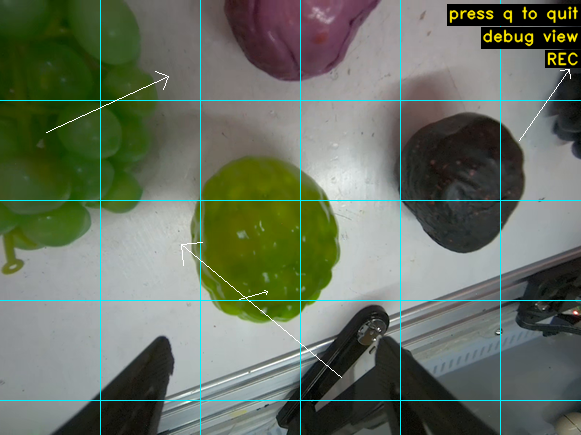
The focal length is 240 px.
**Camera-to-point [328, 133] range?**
14.7 cm

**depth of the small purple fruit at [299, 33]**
8.1 cm

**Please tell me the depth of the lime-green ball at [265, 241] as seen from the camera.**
9.5 cm

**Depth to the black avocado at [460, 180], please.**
12.8 cm

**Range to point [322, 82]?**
13.3 cm

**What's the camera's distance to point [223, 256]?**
9.6 cm

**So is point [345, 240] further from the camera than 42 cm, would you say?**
no

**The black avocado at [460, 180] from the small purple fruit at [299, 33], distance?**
10.2 cm

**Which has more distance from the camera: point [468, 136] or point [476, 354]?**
point [476, 354]

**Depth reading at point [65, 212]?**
7.8 cm

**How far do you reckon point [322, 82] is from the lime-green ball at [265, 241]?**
9.1 cm

